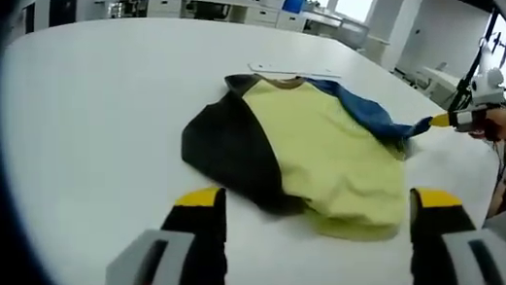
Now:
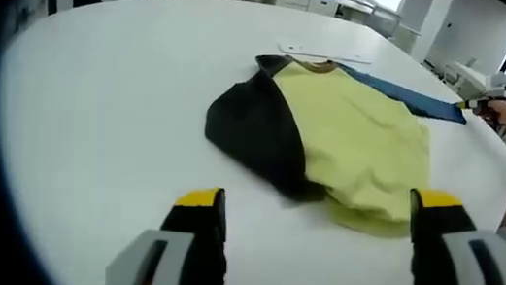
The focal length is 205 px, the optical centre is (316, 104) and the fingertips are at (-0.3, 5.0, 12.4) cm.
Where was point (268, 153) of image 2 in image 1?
[244, 170]
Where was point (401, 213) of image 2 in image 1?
[382, 217]
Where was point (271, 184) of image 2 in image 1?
[250, 200]
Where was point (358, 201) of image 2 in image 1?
[337, 210]
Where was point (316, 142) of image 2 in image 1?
[289, 156]
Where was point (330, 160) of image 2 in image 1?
[305, 173]
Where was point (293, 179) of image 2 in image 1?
[271, 193]
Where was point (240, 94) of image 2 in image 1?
[212, 115]
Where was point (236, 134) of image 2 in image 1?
[211, 154]
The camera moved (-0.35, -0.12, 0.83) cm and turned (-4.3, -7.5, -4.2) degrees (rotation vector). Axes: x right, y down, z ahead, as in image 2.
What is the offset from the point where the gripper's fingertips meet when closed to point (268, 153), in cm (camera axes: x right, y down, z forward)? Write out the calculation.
Match in image 1: (244, 170)
Lens distortion: small
Corrected for the turn = (244, 170) rotated by (4.3, 7.5, 4.2) degrees = (270, 147)
Shift in y = 147 - 153 = -6 px, too small to triangulate
Depth by eye ≈ 20.7 cm
Right of the camera ≈ -5.1 cm
Down from the camera ≈ 5.1 cm
Offset = (right, down, depth) - fingertips = (-5.1, 5.1, 20.7) - (-0.3, 5.0, 12.4) = (-4.8, 0.1, 8.3) cm
Between the fingers? no
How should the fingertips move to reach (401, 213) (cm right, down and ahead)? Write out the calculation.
Match in image 1: (382, 217)
Lens distortion: too large to triangulate
Depth by eye ≈ 19.8 cm
Right of the camera ≈ 9.8 cm
Down from the camera ≈ 12.6 cm
Offset = (right, down, depth) - fingertips = (9.8, 12.6, 19.8) - (-0.3, 5.0, 12.4) = (10.1, 7.6, 7.4) cm
Between the fingers? no
